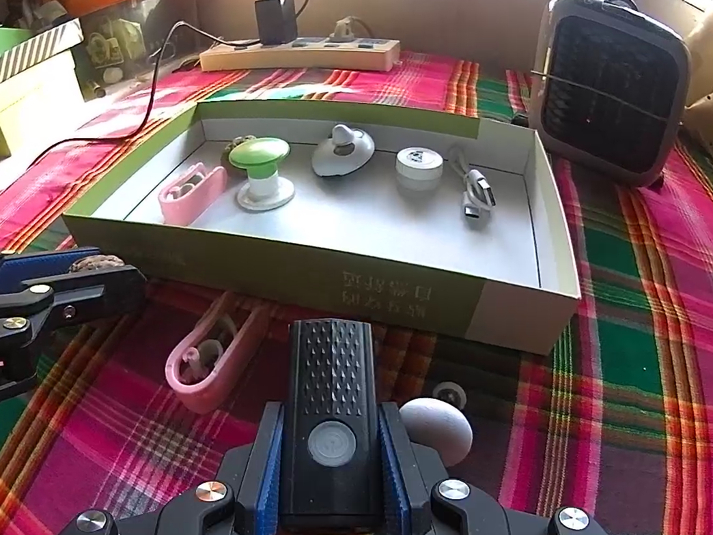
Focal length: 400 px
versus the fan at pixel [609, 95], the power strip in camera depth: farther
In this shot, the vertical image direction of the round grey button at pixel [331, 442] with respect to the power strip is down.
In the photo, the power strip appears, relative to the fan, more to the left.
